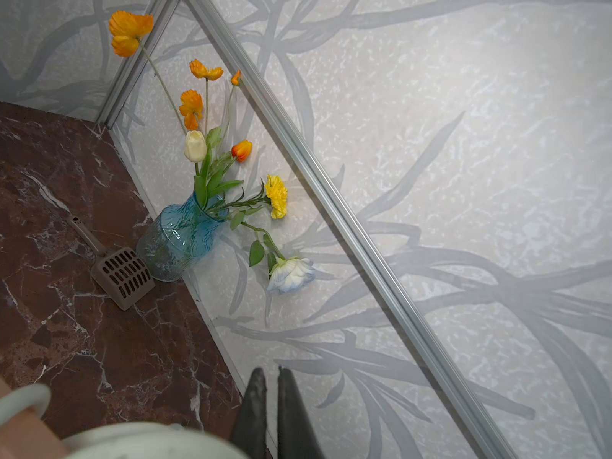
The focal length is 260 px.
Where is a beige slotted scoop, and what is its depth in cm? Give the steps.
Pixel: (119, 271)
Opposite edges: (70, 216), (142, 296)
Apparent size = √((142 - 70)² + (296 - 216)²) = 108 px
True size ≈ 19.7 cm
Depth = focal length × true size / apparent size = 260 × 19.7 / 108 = 47.4 cm
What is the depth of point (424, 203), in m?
0.40
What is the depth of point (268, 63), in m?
0.49
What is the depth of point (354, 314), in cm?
46.8
